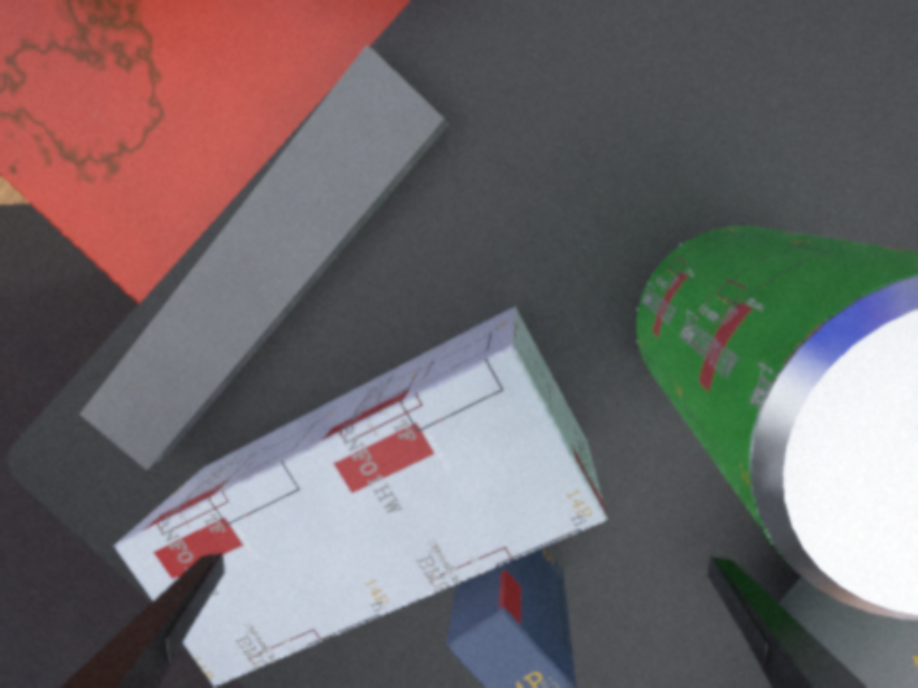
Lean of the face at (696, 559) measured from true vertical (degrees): 90
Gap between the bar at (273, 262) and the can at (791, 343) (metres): 0.088
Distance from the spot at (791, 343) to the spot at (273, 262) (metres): 0.166
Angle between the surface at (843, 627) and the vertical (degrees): 30
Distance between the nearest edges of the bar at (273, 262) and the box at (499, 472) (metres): 0.015
